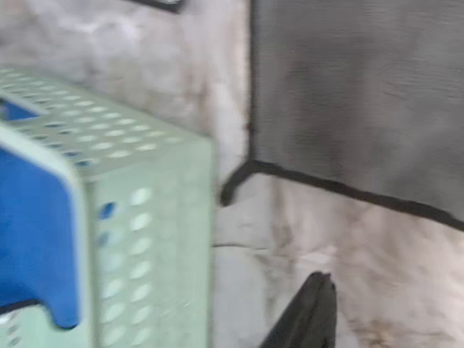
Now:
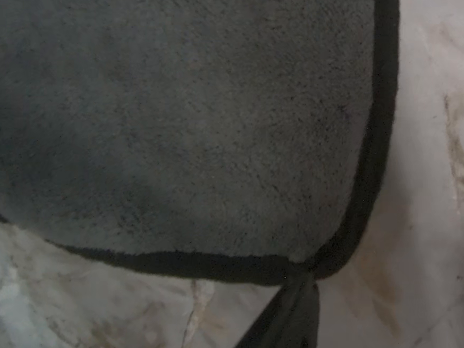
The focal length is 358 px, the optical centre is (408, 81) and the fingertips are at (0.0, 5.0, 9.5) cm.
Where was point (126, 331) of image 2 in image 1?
[404, 336]
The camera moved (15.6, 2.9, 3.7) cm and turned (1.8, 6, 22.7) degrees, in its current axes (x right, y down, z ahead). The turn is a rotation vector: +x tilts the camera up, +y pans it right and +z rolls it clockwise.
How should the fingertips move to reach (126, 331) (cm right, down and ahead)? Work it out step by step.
Match in image 1: (404, 336)
Lens distortion: small
With the camera's turn undone = (404, 336) rotated by (-1.8, -6, -22.7) degrees = (470, 340)
Disparity in x = 470 - 126 = 344 px
Pixels from centre = 470 - 408 = 62 px
Depth = (focal length * move right - pixels from centre * move ahead) / disparity = (358 * 15.6 - 62 * 3.7) / 344 = (5584.8 - 229.4) / 344 = 5355.4 / 344 = 15.6 cm
Right of the camera ≈ -12.4 cm
Down from the camera ≈ 10.2 cm
From the fingertips = (right, down, depth) - fingertips = (-12.4, 10.2, 15.6) - (0.0, 5.0, 9.5) = (-12.4, 5.2, 6.1) cm
Is that point where the fingertips would close? no
